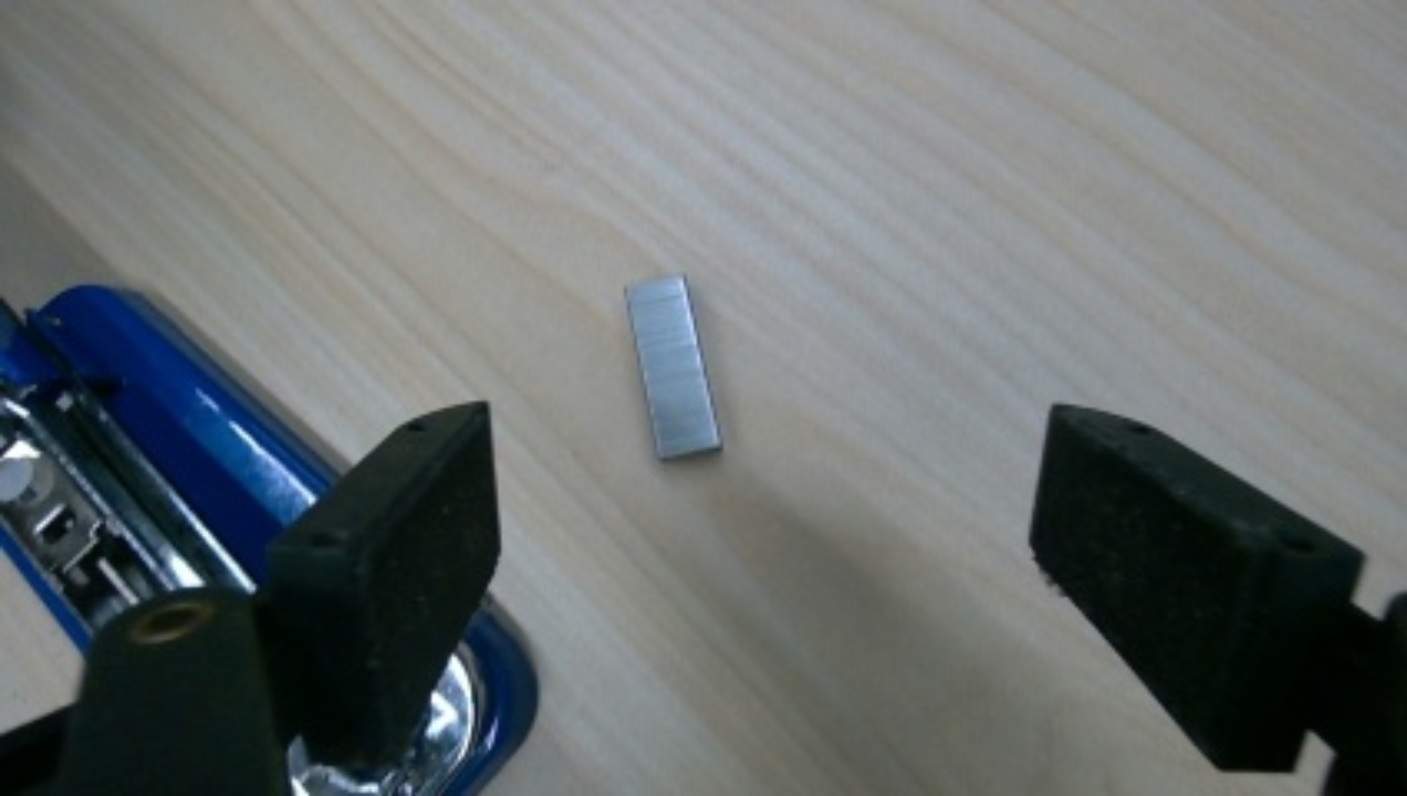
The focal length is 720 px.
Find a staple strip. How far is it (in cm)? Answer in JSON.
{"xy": [675, 369], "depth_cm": 14.3}
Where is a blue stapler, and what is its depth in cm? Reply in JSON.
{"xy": [204, 449], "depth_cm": 14.2}
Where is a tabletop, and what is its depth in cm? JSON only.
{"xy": [1033, 184], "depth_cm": 15.4}
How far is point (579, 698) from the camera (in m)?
0.14
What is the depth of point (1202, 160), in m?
0.15
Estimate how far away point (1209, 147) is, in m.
0.15
